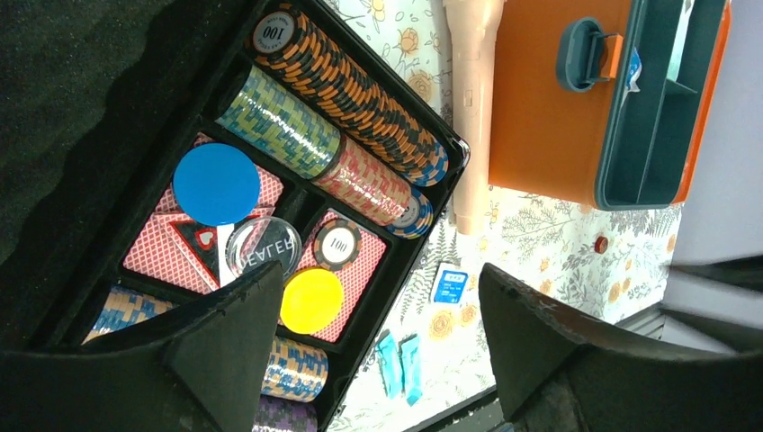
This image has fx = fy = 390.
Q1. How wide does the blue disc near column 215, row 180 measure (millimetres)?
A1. Approximately 49 mm.

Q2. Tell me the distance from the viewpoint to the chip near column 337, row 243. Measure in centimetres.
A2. Approximately 28.8 cm.

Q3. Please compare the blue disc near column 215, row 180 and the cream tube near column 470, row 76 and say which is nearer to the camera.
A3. The blue disc.

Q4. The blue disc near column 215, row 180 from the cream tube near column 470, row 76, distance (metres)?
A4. Approximately 0.216 m.

